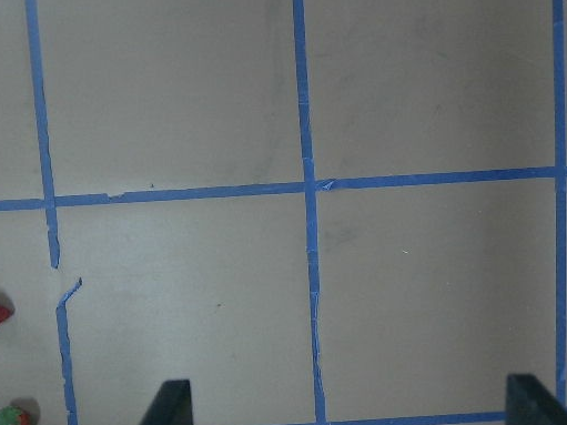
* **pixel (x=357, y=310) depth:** 49.4 centimeters
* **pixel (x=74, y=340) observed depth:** 50.7 centimeters
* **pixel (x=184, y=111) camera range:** 47.8 centimeters
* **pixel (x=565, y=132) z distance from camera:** 46.6 centimeters
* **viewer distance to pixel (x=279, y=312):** 49.7 centimeters
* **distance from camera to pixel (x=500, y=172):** 47.3 centimeters
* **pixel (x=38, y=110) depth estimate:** 48.3 centimeters
